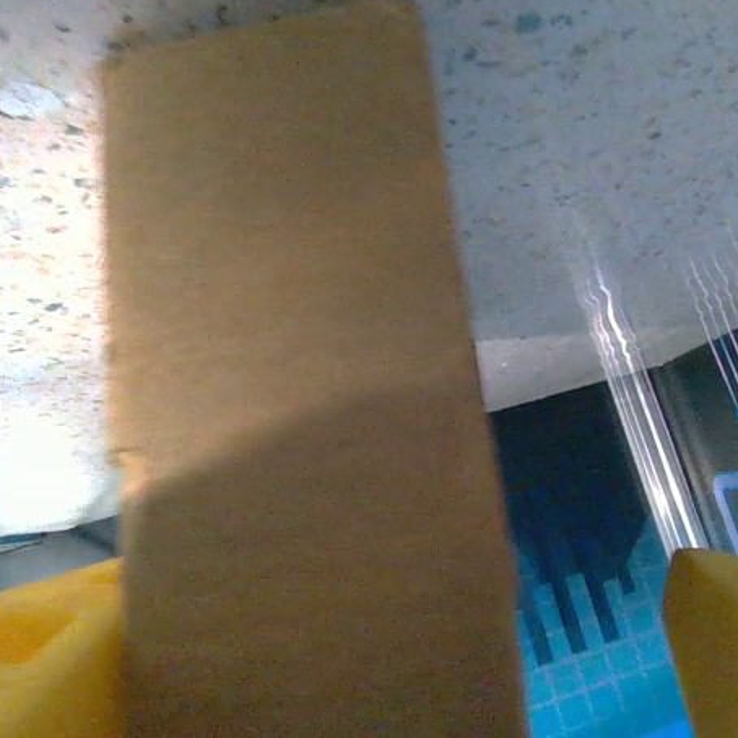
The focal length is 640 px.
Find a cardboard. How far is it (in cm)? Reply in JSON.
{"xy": [319, 574], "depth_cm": 6.4}
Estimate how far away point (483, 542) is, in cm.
6.4
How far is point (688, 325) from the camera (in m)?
0.487
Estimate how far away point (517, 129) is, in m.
0.126
